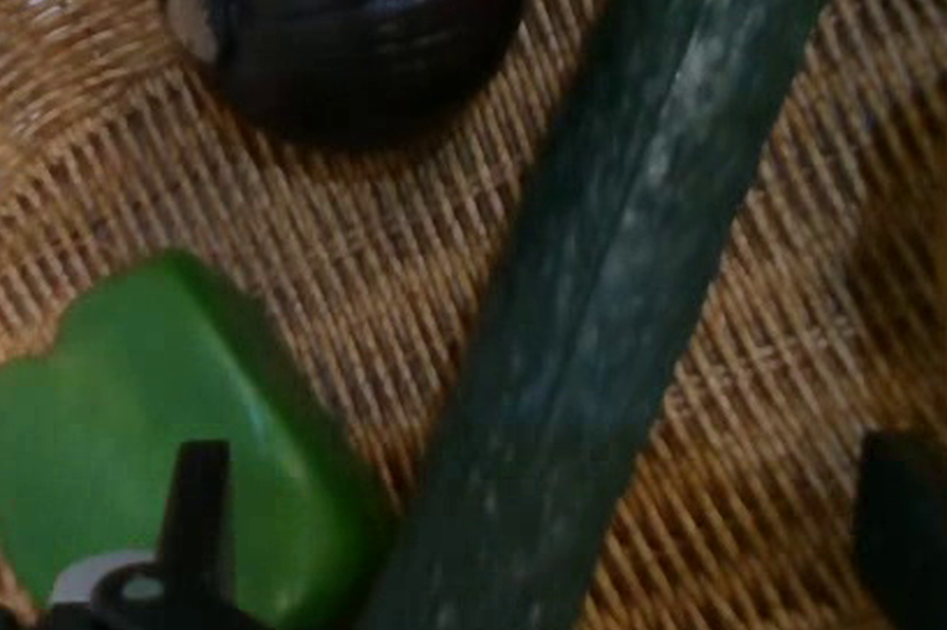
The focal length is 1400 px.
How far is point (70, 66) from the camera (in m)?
0.337
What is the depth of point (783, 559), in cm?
27.8
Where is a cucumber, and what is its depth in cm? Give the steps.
Position in the image: (695, 52)
Edge pixels: (537, 164), (726, 239)
Span in the image = sqrt((726 - 537)^2 + (239 - 164)^2) = 203 px
Real span: about 3.6 cm
Depth = focal length * real span / span in the image = 1400 * 3.6 / 203 = 24.8 cm
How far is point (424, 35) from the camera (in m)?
0.259
